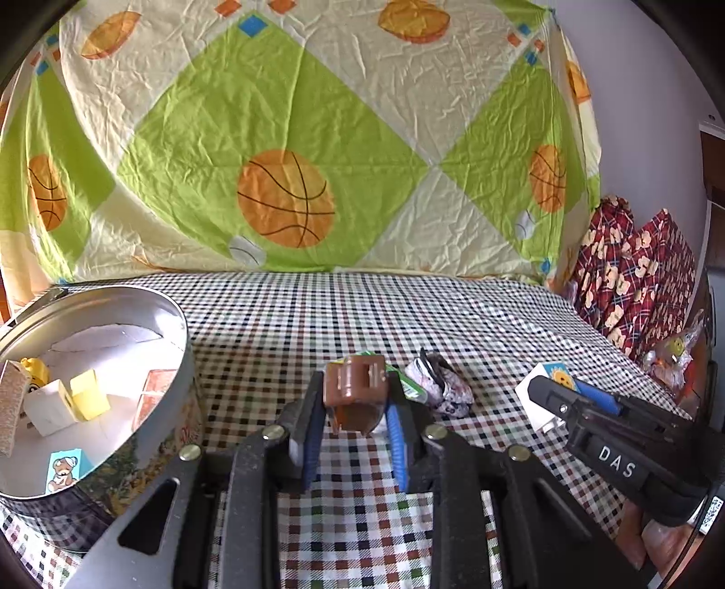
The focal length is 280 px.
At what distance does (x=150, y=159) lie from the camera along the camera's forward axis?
0.297 m

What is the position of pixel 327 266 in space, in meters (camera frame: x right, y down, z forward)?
(-0.047, -0.076, 0.476)

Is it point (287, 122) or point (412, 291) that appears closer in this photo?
point (287, 122)

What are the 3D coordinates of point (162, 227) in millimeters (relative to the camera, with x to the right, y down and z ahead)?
(-325, -140, 372)

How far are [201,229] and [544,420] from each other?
0.496m

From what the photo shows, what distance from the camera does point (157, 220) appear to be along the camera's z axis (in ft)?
1.195

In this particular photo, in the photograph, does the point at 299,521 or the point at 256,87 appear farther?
the point at 256,87

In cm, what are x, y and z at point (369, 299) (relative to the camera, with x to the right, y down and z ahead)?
(2.2, -1.6, 41.2)

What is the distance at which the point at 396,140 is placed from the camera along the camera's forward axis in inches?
14.97

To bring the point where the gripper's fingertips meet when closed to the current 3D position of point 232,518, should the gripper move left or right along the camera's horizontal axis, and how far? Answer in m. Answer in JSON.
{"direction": "left", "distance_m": 0.025}

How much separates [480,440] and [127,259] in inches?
22.85

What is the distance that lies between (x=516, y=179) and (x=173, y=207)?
63.7 centimetres

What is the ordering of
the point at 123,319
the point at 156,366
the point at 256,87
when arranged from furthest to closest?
1. the point at 256,87
2. the point at 123,319
3. the point at 156,366

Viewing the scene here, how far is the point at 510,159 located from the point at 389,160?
0.263 metres

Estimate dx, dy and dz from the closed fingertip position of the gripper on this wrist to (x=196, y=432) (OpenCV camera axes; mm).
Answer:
(-109, 50, 26)

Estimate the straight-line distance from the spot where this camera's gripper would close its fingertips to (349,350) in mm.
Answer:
164

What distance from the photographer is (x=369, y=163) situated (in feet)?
1.285

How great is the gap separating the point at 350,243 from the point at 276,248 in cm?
12.5

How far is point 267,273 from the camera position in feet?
1.521

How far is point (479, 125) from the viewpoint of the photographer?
38.6cm

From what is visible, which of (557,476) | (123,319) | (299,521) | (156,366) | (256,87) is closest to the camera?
(299,521)

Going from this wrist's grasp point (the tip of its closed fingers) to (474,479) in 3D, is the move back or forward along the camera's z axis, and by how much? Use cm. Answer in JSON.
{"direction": "back", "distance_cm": 7.7}

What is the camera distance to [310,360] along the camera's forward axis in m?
0.271

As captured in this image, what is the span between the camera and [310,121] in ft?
1.114

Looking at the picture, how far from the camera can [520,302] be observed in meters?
0.453

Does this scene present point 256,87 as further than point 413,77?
No

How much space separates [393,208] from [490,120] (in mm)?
271
